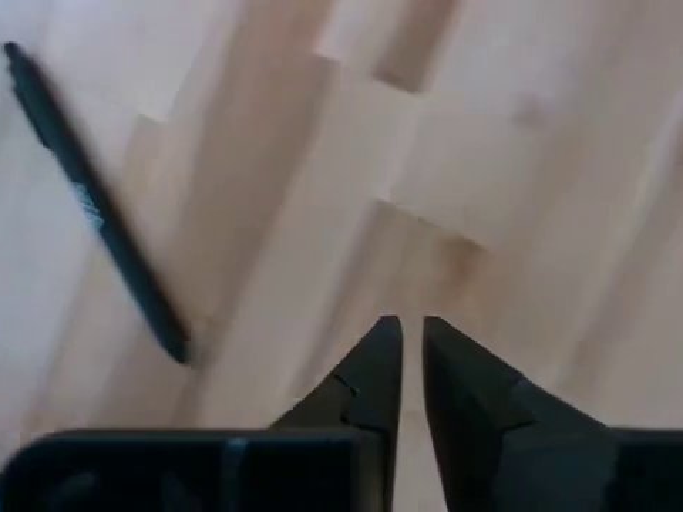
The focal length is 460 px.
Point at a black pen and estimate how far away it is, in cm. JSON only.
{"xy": [96, 214], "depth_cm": 18.5}
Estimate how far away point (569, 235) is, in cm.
16.7
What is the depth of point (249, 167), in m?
0.179
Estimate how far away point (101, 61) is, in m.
0.184
